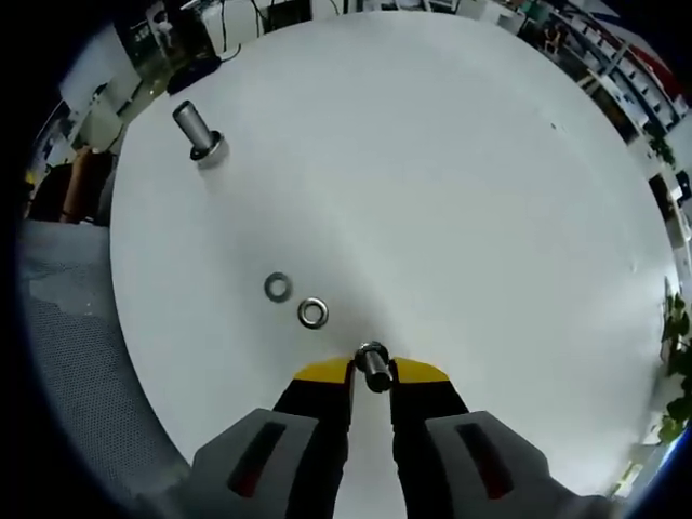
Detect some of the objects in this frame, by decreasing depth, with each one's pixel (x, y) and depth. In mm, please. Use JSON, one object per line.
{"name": "silver metal ring", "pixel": [278, 276], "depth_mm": 142}
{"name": "silver metal ring", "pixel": [304, 305], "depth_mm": 138}
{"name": "metal cylinder", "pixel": [194, 116], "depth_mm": 116}

